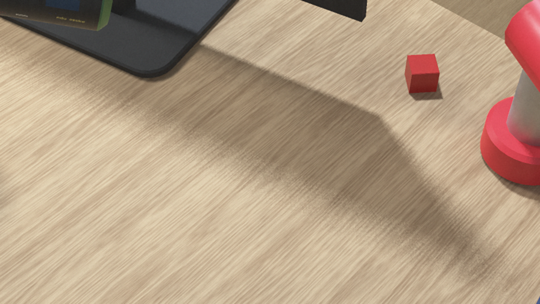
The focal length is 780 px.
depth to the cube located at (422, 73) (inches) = 27.3
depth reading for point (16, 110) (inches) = 28.1
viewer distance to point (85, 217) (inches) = 25.0
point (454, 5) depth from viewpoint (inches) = 84.8
